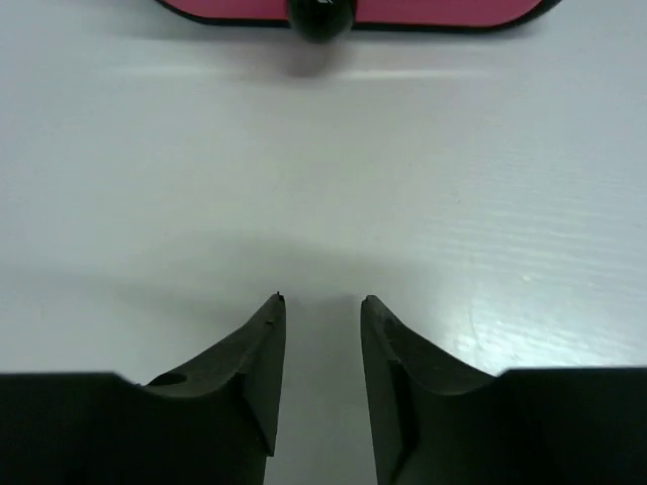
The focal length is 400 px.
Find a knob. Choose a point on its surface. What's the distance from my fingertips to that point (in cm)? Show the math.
Where the fingertips would meet: at (323, 305), depth ≈ 14.9 cm
Knob: at (319, 20), depth ≈ 16.3 cm
Forward = object depth - fingertip depth = 16.3 - 14.9 = 1.4 cm
Right of the fingertips ≈ -0.2 cm
Down from the fingertips ≈ -11.5 cm
Distance = √(forward² + right² + down²) = √(1.4² + (-0.2)² + (-11.5)²) = 11.6 cm
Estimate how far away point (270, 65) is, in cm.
20.7
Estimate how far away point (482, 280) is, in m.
0.17
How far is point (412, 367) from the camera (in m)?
0.08
